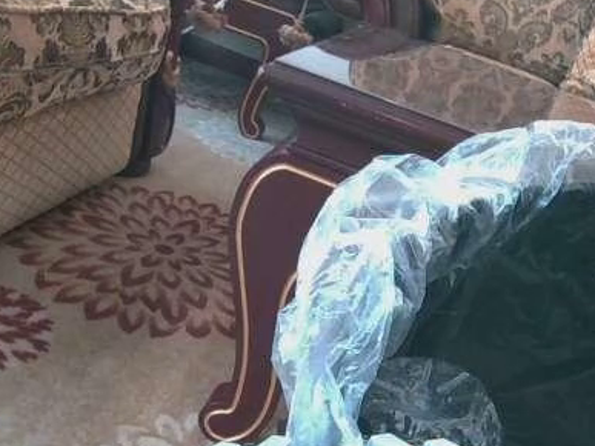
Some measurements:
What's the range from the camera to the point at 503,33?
2.206 m from the camera.

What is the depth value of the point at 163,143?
Its depth is about 1.529 m.

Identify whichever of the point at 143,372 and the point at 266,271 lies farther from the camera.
The point at 143,372.

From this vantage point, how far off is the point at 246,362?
That's 0.762 m.

